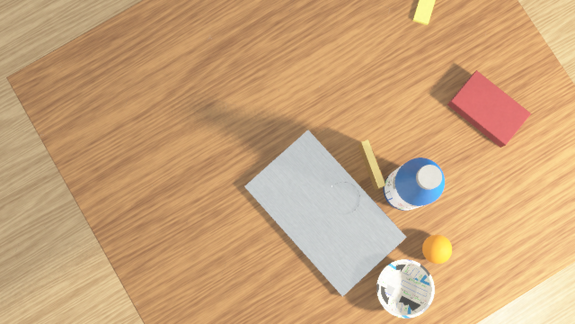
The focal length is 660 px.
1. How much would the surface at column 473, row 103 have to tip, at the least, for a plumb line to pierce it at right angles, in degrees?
approx. 0°
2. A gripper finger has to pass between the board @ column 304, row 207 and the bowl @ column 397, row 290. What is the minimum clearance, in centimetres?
approx. 1.5 centimeters
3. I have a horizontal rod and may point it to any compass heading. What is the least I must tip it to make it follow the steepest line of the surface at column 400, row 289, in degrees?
approx. 0°
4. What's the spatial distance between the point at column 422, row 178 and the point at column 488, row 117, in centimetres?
approx. 23.3 centimeters
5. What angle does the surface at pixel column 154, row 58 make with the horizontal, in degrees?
approx. 0°
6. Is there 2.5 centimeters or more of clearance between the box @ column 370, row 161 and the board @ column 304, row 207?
nope
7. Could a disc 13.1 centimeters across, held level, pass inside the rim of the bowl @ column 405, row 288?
nope
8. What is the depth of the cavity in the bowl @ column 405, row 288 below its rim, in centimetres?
approx. 3.2 centimeters
